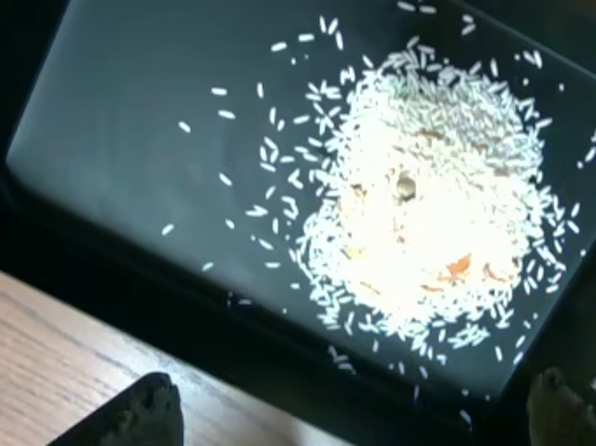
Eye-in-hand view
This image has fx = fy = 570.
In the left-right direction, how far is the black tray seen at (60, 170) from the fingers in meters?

Left by 0.128 m

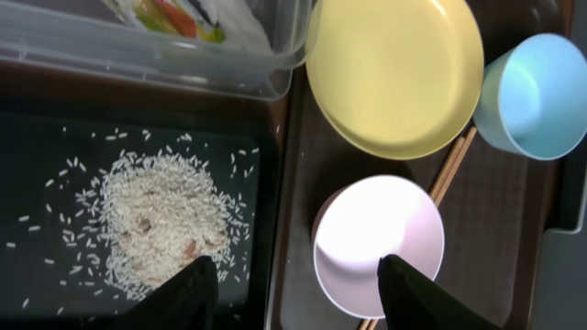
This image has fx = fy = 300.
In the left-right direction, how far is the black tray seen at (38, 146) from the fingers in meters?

Left by 0.196 m

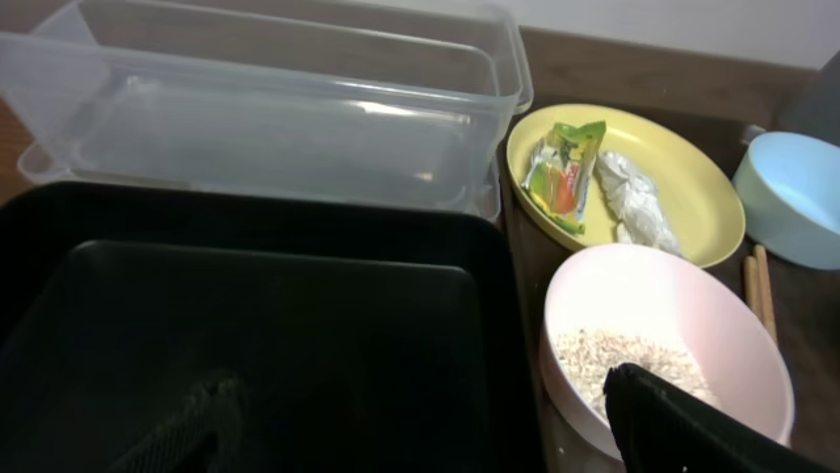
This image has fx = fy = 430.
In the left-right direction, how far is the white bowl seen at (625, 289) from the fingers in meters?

Right by 0.122 m

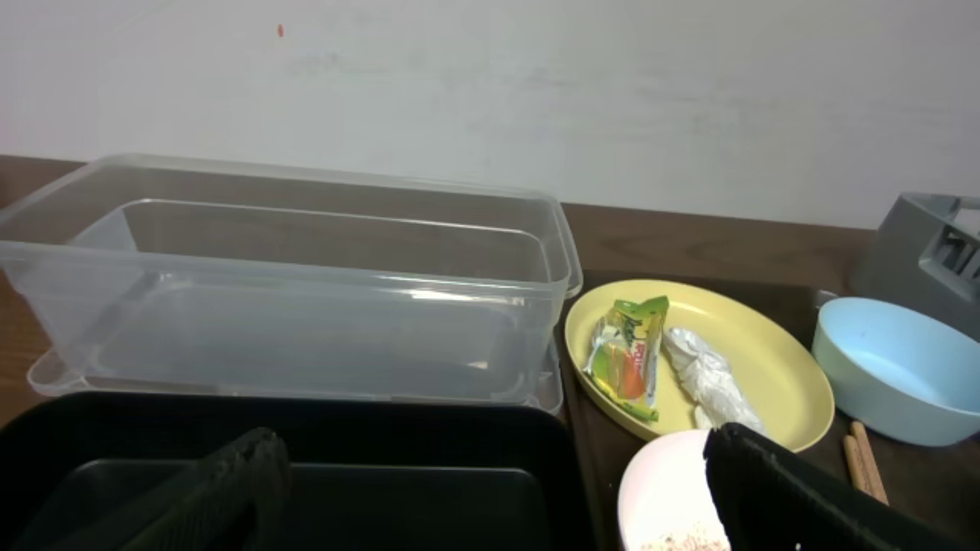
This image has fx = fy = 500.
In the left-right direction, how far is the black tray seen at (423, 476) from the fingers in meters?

Left by 0.038 m

